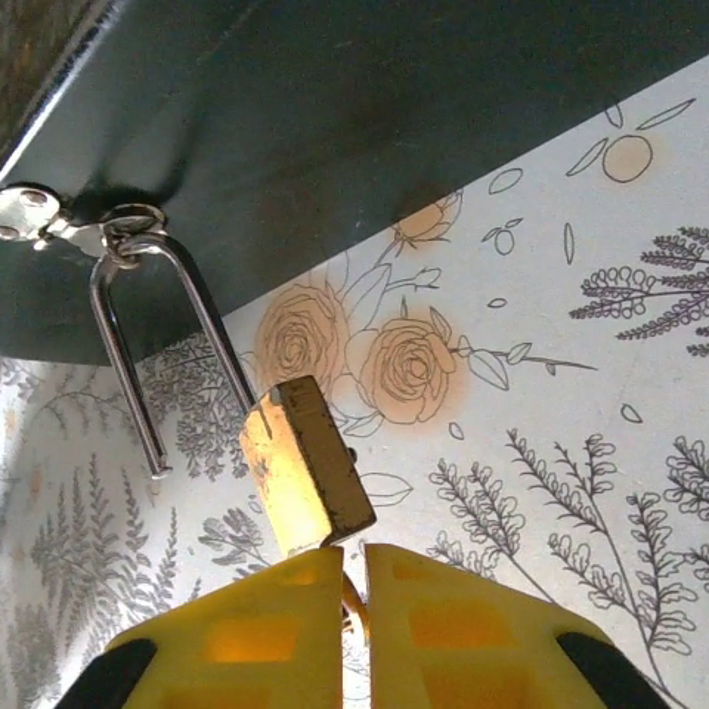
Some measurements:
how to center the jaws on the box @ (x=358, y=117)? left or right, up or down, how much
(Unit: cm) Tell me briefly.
Shift it 0.1 centimetres right and 6.6 centimetres up.
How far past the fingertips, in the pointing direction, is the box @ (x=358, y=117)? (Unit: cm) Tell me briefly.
4.4 centimetres.
